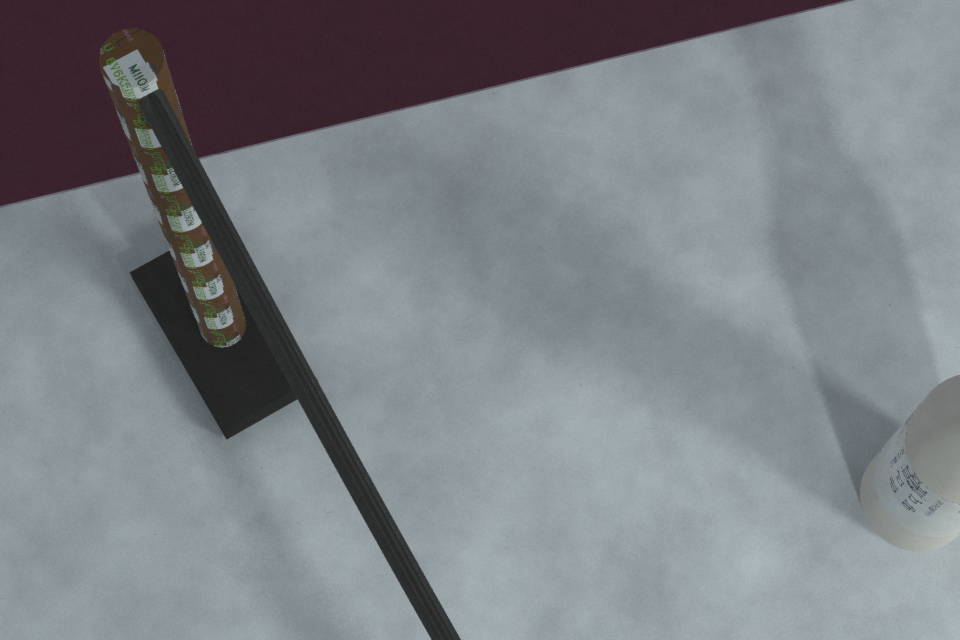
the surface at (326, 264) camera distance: 1142 millimetres
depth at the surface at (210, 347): 1111 millimetres
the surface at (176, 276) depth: 1122 millimetres
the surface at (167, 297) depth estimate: 1119 millimetres
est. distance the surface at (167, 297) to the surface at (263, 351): 61 millimetres
